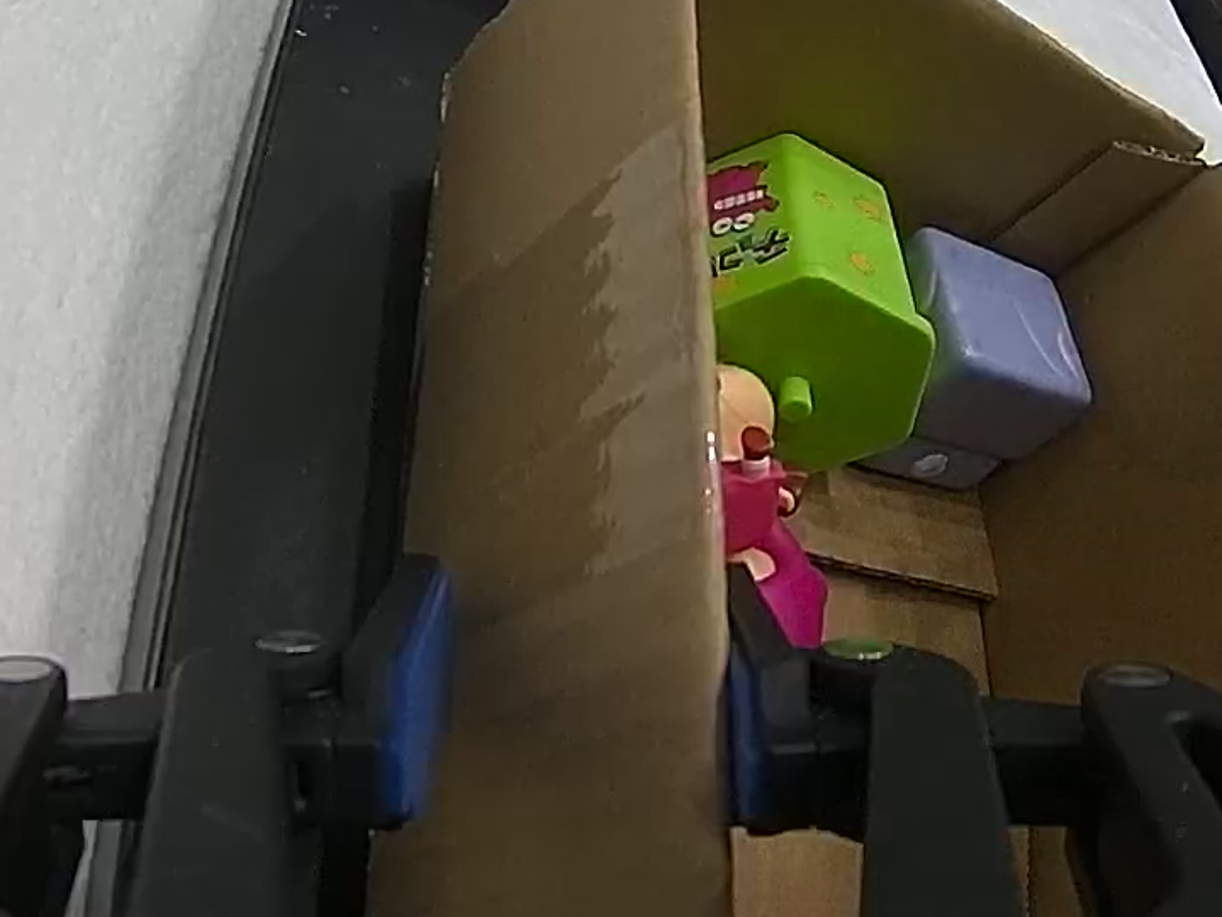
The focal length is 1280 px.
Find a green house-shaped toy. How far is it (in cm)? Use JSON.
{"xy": [813, 303], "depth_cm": 23.4}
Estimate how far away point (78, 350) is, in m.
0.216
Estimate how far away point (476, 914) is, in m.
0.140
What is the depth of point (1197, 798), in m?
0.074
